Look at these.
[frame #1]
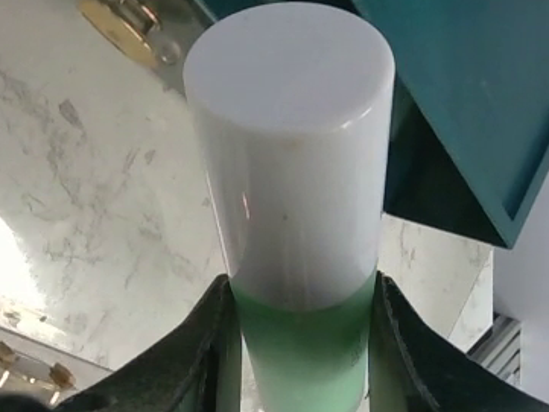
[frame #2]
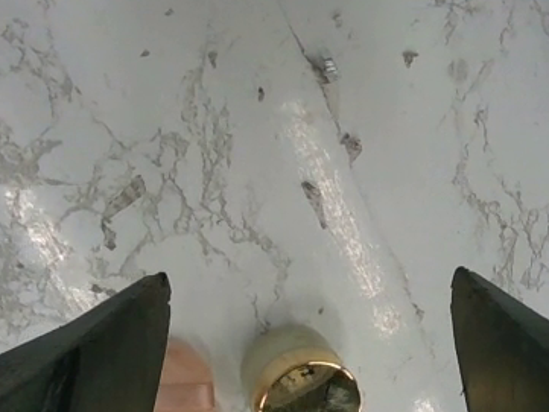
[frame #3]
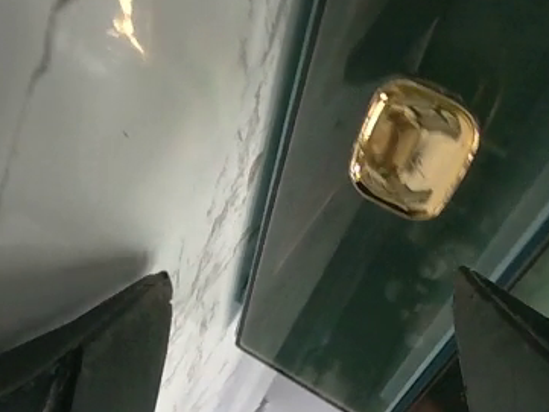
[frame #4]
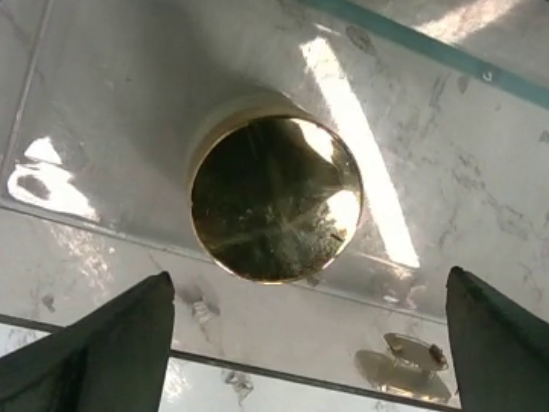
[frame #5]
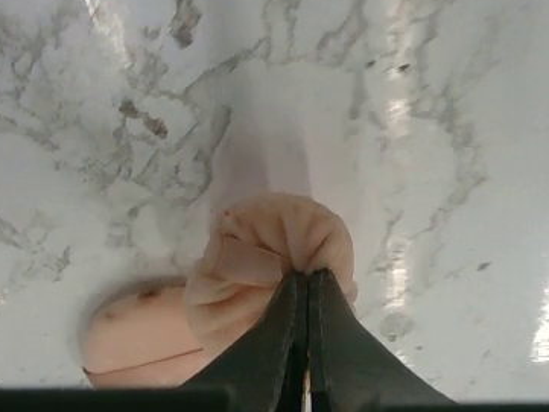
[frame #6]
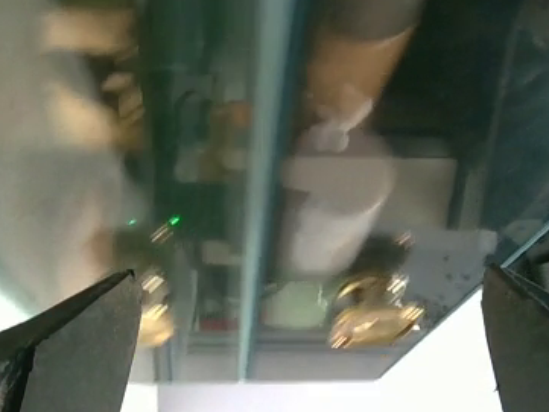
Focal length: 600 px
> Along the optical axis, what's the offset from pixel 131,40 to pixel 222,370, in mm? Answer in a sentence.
The gap is 190 millimeters.
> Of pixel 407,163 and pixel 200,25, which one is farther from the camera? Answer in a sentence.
That would be pixel 407,163.
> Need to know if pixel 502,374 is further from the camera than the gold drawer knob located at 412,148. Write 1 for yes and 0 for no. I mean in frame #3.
0
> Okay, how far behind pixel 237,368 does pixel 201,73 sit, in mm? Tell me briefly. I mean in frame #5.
Something like 62 millimeters.
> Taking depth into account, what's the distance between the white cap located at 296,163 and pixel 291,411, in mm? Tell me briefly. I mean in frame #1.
Best guess: 88 millimeters.
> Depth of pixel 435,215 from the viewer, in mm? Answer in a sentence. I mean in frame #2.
It's 347 millimeters away.
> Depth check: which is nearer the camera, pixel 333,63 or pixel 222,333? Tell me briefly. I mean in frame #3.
Looks like pixel 333,63.
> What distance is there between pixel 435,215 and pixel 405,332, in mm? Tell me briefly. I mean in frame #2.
~74 millimeters
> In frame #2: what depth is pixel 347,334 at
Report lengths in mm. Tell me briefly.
Somewhere near 349 millimeters.
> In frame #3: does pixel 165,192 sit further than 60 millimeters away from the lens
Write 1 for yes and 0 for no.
1
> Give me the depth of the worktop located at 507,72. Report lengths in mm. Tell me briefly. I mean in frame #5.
Depth: 154 millimeters.
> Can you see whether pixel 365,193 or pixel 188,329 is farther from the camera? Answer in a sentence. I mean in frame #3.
I'd go with pixel 188,329.
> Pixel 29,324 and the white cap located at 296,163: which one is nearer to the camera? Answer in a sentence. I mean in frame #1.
The white cap located at 296,163 is closer to the camera.
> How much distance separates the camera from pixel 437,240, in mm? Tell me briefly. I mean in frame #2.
350 millimeters, roughly.
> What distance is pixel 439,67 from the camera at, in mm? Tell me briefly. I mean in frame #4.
Maybe 237 millimeters.
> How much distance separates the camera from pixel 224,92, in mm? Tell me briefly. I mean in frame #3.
143 millimeters, roughly.
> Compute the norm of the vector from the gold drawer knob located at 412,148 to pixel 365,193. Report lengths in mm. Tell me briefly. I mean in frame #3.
Around 20 millimeters.
